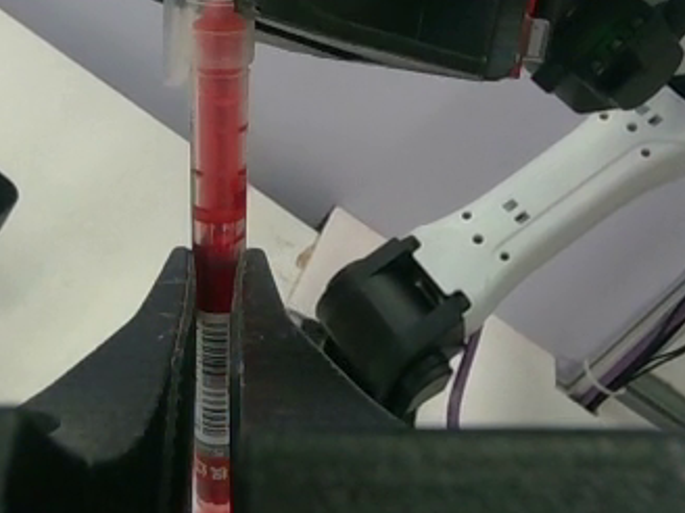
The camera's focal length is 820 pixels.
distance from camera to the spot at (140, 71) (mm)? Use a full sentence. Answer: The depth of the spot at (140, 71) is 798 millimeters.
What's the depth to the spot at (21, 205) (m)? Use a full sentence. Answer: Relative to the camera, the spot at (21, 205) sits at a depth of 0.571 meters.
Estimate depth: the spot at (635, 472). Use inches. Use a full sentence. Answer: The spot at (635, 472) lies at roughly 1.4 inches from the camera.
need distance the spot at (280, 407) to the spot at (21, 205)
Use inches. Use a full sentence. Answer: Measured in 3D, the distance from the spot at (280, 407) to the spot at (21, 205) is 21.3 inches.
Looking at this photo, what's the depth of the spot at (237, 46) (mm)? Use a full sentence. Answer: The spot at (237, 46) is at a depth of 126 millimeters.
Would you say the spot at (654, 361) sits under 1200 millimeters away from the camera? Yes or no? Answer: yes
